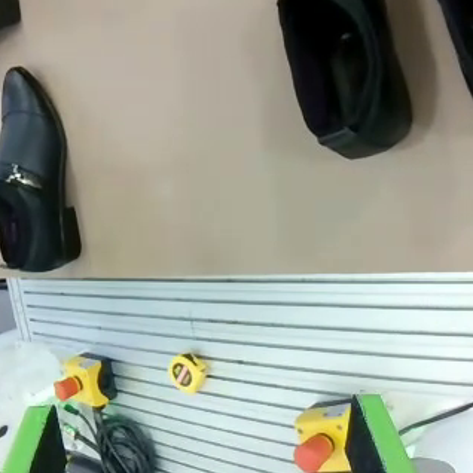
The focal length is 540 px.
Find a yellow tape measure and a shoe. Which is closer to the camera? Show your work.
Yellow tape measure: at (188, 372), depth ≈ 80.9 cm
Shoe: at (326, 0), depth ≈ 34.5 cm
Comparison: 34.5 < 80.9
Closer: shoe
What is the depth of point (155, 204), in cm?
59.9
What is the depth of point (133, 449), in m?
0.94
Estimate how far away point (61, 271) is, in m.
0.75
